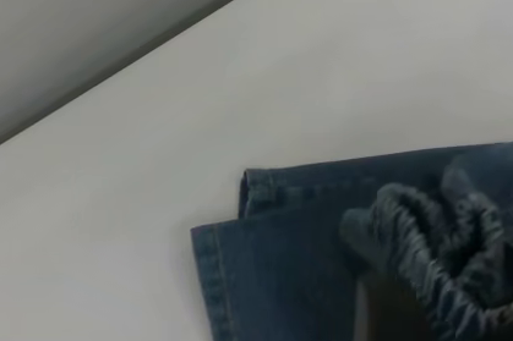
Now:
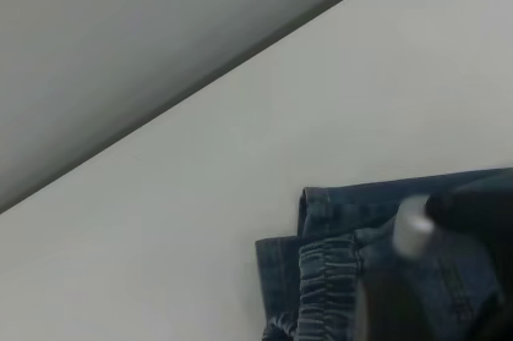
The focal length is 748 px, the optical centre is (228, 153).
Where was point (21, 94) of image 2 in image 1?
out of view
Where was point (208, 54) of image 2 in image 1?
[145, 17]
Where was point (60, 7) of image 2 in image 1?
out of view
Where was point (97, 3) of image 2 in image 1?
out of view
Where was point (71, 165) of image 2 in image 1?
out of view
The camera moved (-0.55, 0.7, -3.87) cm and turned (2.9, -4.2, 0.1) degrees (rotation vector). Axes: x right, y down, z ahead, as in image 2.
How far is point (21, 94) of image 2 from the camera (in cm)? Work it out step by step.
Match in image 1: out of view, so can't triangulate
Estimated depth ≈ 55.1 cm
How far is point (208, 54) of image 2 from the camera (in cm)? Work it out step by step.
Match in image 1: (145, 17)
Lens distortion: small
With the camera's turn undone = (145, 17) rotated by (-2.9, 4.2, -0.1) degrees = (200, 57)
Disparity in x = 200 - 208 = -8 px, too small to triangulate
Estimated depth ≈ 65.0 cm
